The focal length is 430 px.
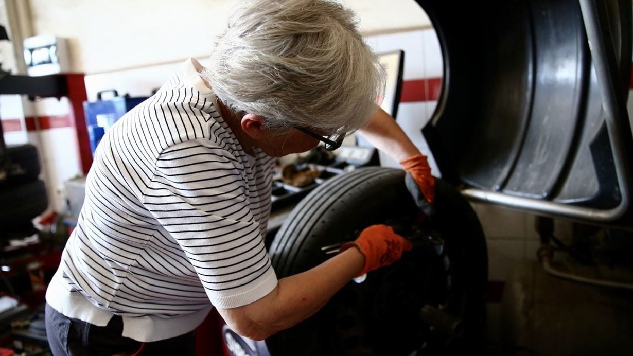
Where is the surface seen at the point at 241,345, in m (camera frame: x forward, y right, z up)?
(1.18, -0.21, -0.46)

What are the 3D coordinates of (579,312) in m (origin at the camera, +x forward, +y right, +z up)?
(1.45, 0.89, -0.45)

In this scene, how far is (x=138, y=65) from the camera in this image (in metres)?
2.82

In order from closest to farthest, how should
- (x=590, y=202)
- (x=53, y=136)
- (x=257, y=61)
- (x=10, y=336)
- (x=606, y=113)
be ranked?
(x=257, y=61) < (x=606, y=113) < (x=590, y=202) < (x=10, y=336) < (x=53, y=136)

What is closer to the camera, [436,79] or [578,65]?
[578,65]

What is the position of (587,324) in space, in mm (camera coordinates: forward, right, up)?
(1426, 905, -488)

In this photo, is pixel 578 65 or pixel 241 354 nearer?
pixel 241 354

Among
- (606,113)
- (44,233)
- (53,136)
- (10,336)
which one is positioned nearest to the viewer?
(606,113)

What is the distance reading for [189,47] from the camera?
261 cm

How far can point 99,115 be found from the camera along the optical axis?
2.55m

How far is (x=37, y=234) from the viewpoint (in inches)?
106

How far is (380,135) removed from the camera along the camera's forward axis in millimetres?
1223

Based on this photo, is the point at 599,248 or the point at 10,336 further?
the point at 10,336

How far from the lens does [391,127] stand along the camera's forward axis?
1.22 m

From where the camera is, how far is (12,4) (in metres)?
3.19

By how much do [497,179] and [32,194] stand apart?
2.45m

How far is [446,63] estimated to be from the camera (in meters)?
1.66

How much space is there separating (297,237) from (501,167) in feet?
3.06

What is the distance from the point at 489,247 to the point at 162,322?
1608mm

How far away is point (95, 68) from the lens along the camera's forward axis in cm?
299

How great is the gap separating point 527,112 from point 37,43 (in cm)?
315

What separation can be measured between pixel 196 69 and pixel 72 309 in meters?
0.57

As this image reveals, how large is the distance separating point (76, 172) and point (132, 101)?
4.15 feet
